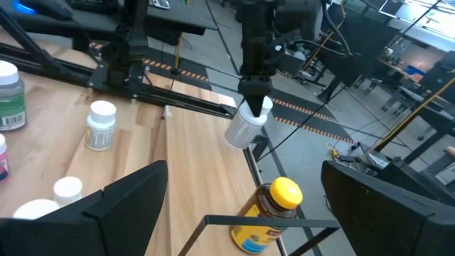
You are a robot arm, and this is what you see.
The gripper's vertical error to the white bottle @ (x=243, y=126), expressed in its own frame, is 12 cm down.
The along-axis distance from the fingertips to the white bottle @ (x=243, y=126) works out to 38 cm.
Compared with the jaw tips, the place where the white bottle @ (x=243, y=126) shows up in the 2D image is higher.
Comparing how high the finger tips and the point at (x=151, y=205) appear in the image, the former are higher.
